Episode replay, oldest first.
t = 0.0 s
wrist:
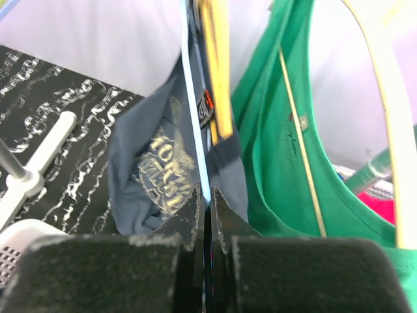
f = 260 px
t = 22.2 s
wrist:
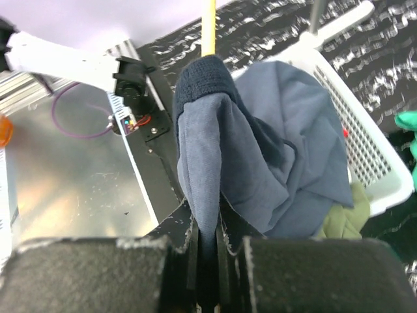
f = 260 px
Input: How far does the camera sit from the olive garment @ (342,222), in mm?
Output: 353
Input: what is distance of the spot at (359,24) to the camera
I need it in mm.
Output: 660
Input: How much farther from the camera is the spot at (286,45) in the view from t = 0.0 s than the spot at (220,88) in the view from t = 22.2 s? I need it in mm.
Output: 196
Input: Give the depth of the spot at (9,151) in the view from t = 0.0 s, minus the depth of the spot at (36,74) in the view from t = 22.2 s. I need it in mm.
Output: -320
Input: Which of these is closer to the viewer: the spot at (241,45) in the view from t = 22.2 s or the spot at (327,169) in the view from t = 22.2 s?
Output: spot at (327,169) in the view from t = 22.2 s
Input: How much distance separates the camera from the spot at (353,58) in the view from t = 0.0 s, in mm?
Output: 468
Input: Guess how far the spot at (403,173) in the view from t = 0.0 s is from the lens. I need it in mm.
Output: 145
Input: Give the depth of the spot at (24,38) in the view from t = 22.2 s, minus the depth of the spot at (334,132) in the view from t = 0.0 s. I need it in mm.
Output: -149
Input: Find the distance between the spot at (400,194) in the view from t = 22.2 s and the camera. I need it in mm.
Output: 372
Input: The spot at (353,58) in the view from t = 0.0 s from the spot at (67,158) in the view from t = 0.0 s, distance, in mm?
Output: 624
